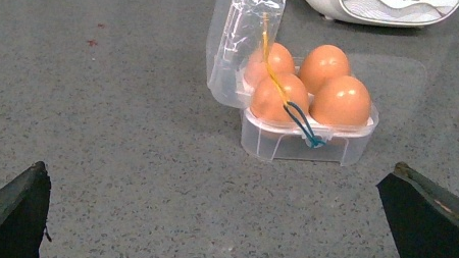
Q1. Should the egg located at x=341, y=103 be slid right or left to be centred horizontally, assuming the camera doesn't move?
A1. Left

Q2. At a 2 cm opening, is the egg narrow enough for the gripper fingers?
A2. No

